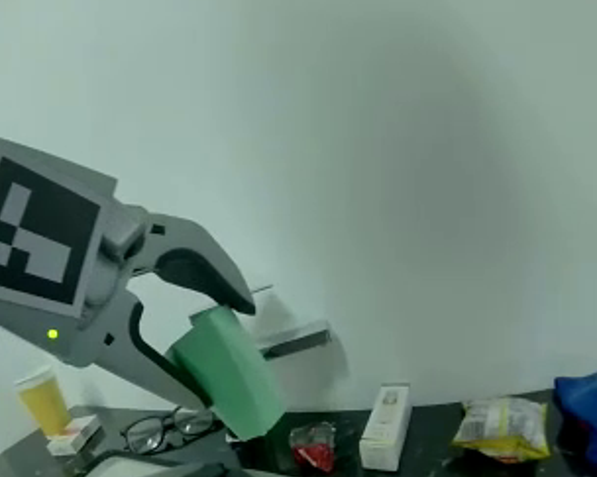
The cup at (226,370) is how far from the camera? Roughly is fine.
184 millimetres

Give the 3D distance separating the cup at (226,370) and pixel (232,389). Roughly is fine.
15 millimetres

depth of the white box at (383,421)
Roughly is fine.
249 millimetres

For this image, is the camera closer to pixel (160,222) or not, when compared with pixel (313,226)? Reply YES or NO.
YES

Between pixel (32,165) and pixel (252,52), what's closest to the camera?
Pixel (32,165)

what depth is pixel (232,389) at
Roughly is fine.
181 millimetres

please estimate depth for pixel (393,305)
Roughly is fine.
318 millimetres

